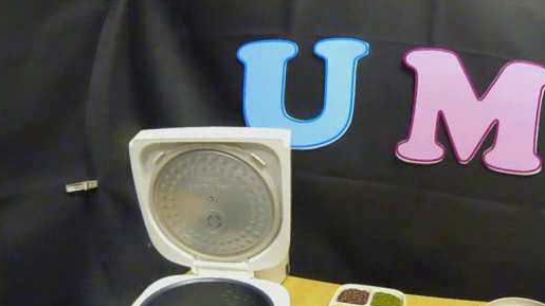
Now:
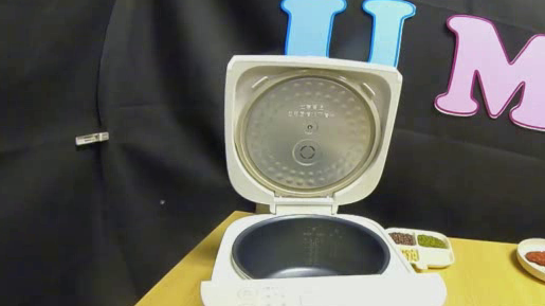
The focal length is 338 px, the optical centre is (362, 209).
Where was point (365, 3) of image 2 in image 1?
[317, 46]
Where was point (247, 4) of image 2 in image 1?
[209, 54]
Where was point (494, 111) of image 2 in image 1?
[464, 156]
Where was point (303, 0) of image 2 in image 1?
[256, 48]
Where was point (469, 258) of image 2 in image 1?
out of view
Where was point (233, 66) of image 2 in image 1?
[134, 143]
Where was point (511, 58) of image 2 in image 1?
[481, 93]
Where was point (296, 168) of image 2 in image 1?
[208, 236]
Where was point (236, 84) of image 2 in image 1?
[140, 158]
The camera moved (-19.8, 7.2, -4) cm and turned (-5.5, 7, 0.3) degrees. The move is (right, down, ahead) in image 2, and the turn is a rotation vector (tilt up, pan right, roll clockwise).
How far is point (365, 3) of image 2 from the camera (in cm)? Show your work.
In image 1: (317, 46)
Lens distortion: too large to triangulate
Depth by eye ≈ 68.8 cm
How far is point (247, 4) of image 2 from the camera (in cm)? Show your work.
In image 1: (209, 54)
Lens distortion: too large to triangulate
Depth by eye ≈ 68.6 cm
